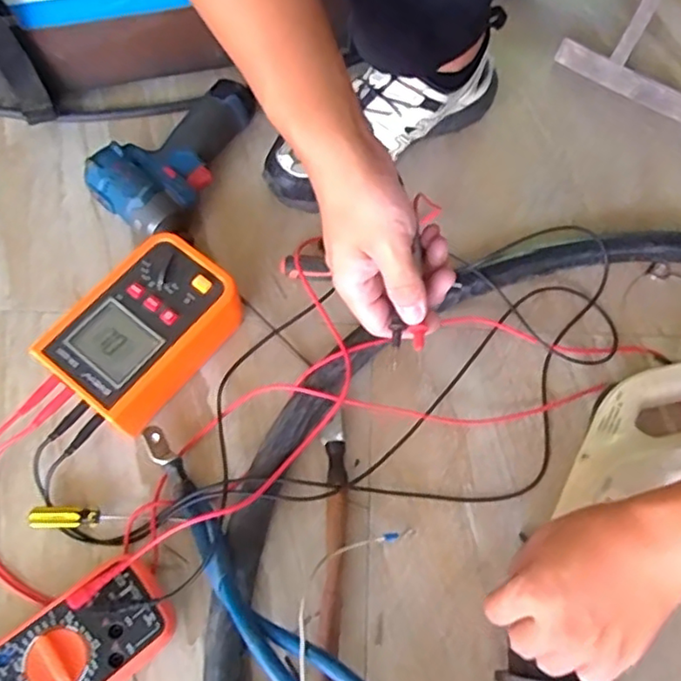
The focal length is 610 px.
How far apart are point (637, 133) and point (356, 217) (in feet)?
1.579

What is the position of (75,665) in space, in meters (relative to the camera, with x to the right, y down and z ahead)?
(-0.191, 0.235, 0.442)

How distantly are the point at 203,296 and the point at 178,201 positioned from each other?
121mm

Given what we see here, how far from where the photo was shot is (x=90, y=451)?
53.4 cm

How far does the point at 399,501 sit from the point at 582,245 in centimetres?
30.7

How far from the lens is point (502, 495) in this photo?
531mm

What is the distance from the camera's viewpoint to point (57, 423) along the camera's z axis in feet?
1.703

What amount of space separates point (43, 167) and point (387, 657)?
59.1 cm

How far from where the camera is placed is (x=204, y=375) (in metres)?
0.567

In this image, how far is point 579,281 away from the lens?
2.007ft

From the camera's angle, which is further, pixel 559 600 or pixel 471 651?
pixel 471 651

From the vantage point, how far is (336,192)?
0.375 metres

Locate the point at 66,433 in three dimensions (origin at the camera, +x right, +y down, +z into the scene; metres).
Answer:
(-0.229, 0.078, 0.512)

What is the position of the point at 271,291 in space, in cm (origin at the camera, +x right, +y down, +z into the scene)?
(-6.8, -4.9, 60.6)

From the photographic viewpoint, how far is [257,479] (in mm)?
502

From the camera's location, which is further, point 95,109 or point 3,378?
point 95,109

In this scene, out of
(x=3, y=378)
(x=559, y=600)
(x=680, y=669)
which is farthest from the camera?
(x=3, y=378)

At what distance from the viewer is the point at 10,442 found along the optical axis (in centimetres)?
51.9

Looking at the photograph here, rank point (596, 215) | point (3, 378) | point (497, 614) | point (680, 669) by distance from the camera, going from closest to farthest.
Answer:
point (497, 614) → point (680, 669) → point (3, 378) → point (596, 215)

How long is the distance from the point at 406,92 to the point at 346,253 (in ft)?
0.860

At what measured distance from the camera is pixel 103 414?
1.634 ft

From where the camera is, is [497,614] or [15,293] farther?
[15,293]

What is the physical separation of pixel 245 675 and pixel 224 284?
0.312 meters
